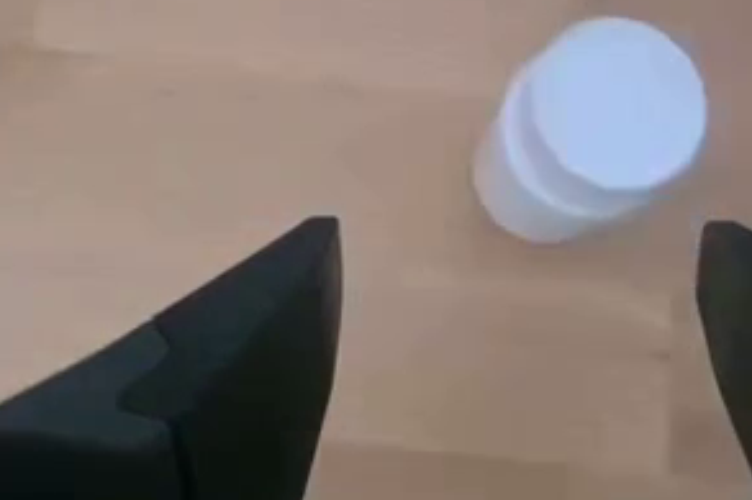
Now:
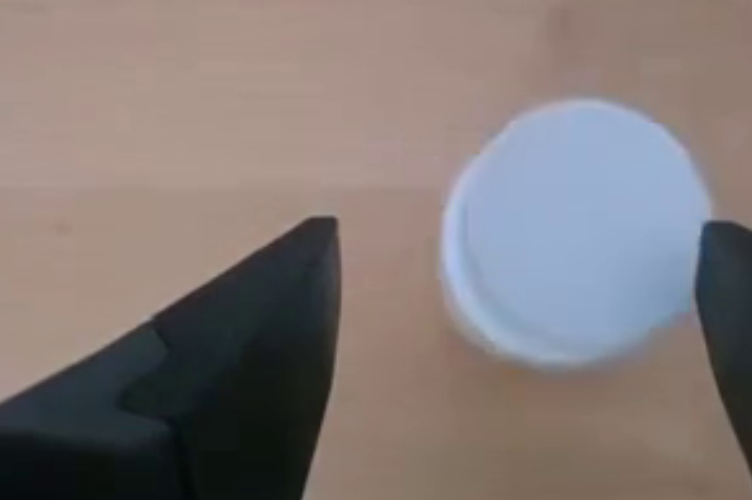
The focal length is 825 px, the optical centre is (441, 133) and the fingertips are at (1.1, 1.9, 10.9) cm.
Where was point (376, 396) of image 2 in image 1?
[417, 255]
